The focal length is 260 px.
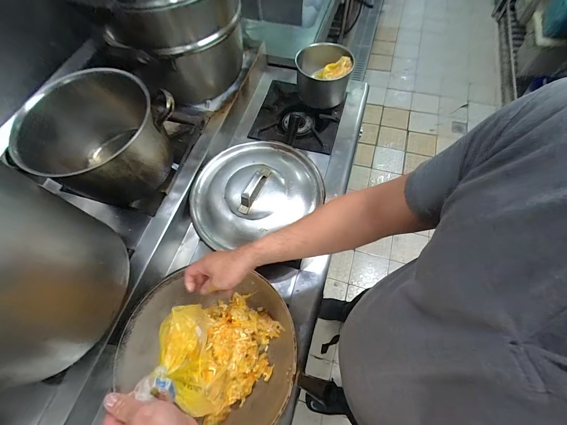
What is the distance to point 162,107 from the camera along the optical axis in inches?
31.98

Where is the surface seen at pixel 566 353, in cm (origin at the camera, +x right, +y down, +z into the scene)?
(17.5, 8.7, 16.1)

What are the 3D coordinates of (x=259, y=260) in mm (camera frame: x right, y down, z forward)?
(-46, 90, 486)

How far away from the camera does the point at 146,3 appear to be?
2.164 feet

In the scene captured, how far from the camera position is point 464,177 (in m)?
0.276

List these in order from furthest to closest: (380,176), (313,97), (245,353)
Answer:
(380,176) → (313,97) → (245,353)

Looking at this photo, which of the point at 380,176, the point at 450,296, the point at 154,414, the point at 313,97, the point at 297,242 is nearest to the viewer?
the point at 450,296

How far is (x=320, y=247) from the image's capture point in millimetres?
490

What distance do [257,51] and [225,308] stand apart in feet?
3.351

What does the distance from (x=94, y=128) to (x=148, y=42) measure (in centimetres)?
27.8

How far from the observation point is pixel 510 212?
0.216 meters

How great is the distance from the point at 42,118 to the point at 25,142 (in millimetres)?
74

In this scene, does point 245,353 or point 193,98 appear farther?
point 193,98

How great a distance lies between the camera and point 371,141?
88.34 inches

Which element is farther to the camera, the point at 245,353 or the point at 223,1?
the point at 223,1

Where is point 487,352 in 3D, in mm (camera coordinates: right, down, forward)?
(159, 109, 203)

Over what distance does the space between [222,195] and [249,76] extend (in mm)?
657

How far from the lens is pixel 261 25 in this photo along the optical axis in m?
1.209

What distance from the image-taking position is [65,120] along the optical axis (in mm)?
630

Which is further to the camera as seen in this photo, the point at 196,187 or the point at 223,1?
the point at 223,1

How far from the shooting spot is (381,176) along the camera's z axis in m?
2.031

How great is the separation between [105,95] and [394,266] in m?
1.721

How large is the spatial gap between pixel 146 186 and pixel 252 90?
0.701m
